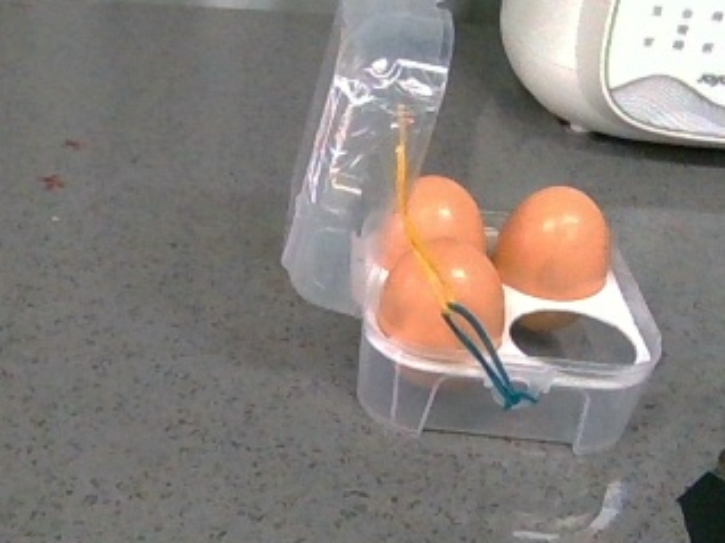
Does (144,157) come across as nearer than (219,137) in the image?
Yes

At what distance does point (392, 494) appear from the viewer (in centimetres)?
29.3

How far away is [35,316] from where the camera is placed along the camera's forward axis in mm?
350

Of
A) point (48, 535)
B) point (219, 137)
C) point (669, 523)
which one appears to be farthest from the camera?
point (219, 137)

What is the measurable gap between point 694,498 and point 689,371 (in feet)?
0.94

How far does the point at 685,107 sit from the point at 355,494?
13.34 inches

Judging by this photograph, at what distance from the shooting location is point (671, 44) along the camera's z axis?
51.3 centimetres

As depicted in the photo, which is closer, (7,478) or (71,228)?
(7,478)

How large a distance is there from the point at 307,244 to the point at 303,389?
5.4cm

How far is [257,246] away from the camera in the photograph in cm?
41.9

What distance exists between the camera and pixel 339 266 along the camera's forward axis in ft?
1.06

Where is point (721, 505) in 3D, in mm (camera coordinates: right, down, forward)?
(37, 25, 101)

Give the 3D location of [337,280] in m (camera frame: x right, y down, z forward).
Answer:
(-0.010, 0.003, 0.326)

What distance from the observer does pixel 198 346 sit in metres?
0.35

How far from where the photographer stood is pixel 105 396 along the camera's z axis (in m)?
0.32

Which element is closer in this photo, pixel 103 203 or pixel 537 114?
pixel 103 203

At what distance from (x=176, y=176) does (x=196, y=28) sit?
10.94 inches

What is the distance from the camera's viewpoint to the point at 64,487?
0.902 ft

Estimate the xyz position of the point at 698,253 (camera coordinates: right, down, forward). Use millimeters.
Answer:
(161, -9, 467)

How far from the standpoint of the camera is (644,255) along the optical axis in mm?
458

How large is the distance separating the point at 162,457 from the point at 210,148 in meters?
0.25

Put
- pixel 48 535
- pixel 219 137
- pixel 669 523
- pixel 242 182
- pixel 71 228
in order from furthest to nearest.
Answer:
pixel 219 137, pixel 242 182, pixel 71 228, pixel 669 523, pixel 48 535

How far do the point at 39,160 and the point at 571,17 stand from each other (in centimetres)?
30.7
